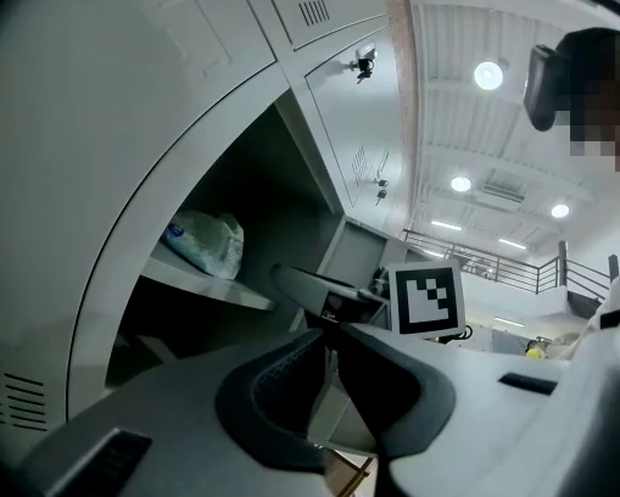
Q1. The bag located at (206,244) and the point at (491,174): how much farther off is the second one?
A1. That's about 8.4 feet.

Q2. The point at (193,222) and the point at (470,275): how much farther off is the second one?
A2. That's about 11.0 feet.

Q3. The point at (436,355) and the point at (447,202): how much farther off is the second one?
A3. That's about 13.0 feet.

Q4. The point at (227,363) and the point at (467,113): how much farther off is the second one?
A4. That's about 7.3 feet.

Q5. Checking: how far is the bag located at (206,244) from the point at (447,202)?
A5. Around 18.0 feet, point to point.

